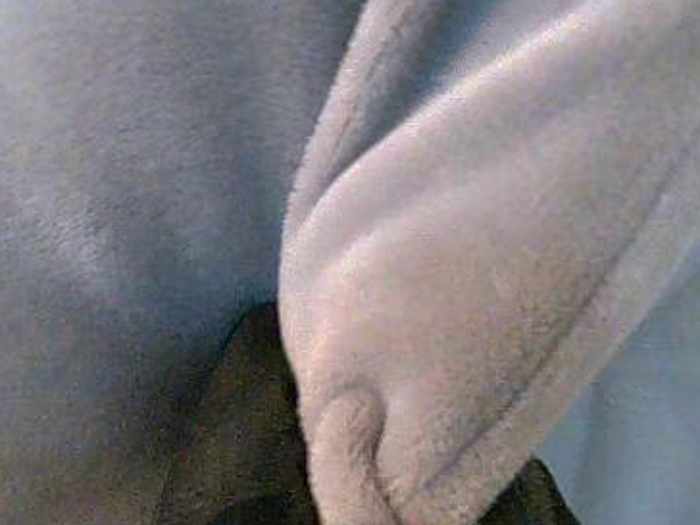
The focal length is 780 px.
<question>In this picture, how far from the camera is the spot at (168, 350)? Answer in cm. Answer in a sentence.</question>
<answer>Along the camera's viewing axis, the spot at (168, 350) is 8.6 centimetres out.</answer>
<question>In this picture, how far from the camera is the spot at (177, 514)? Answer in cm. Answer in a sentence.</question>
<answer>Along the camera's viewing axis, the spot at (177, 514) is 6.1 centimetres out.</answer>
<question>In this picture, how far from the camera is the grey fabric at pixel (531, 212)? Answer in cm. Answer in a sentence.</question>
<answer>Along the camera's viewing axis, the grey fabric at pixel (531, 212) is 6.2 centimetres out.</answer>
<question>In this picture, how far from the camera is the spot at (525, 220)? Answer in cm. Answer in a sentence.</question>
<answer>Along the camera's viewing axis, the spot at (525, 220) is 6.2 centimetres out.</answer>
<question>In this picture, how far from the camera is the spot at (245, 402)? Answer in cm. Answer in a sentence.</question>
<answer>Along the camera's viewing axis, the spot at (245, 402) is 6.8 centimetres out.</answer>
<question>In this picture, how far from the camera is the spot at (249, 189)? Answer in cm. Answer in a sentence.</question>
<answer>Along the camera's viewing axis, the spot at (249, 189) is 8.1 centimetres out.</answer>
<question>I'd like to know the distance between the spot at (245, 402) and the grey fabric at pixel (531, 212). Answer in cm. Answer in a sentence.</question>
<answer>A straight line from the spot at (245, 402) to the grey fabric at pixel (531, 212) would be 2.9 centimetres long.</answer>
